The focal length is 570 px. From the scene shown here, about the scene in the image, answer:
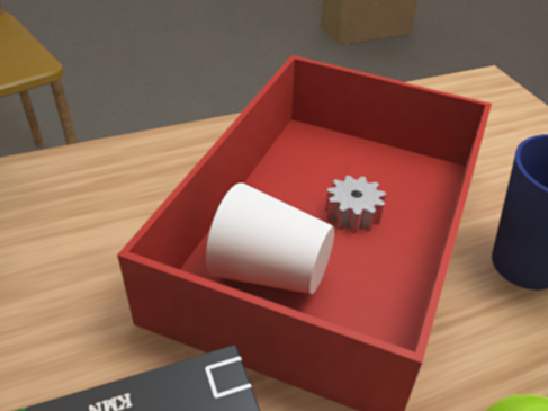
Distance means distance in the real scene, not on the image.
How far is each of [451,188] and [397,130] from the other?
0.082 metres

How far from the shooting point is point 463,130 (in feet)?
1.783

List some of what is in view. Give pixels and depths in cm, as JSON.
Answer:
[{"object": "cup", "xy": [267, 242], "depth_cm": 39.8}]

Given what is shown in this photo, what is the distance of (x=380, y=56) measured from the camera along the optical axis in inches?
100.30

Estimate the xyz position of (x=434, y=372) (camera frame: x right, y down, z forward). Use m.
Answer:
(0.114, 0.117, 0.395)

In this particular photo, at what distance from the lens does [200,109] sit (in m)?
2.184

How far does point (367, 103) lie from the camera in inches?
22.38

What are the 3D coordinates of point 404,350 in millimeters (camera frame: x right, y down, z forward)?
(74, 83, 320)

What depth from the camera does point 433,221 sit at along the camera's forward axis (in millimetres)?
506

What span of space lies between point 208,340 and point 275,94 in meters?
0.257

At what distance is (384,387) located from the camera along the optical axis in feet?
1.128

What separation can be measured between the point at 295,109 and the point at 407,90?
12.5cm

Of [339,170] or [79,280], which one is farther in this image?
[339,170]

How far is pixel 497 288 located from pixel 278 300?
0.179 meters

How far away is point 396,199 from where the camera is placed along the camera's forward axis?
52.6 cm

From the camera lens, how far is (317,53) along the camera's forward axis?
2551 millimetres
